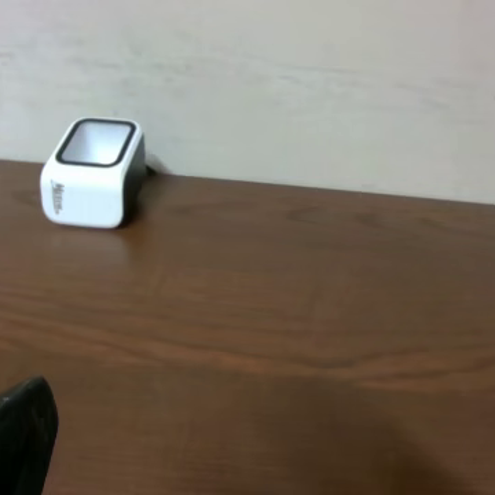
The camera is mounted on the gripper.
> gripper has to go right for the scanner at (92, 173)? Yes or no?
no
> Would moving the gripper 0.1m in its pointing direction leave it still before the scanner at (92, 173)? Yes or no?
yes
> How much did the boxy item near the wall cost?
Can't tell from the photo
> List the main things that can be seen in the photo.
White and black device, brown wooden surface, pale wall, black gripper tip
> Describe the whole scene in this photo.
A small white and dark device with a rounded, square-edged window on top sits on a brown wood-grain surface, close to a pale wall. Most of the surface is empty, and a black shape, likely part of the gripper, pokes in at the lower left edge.
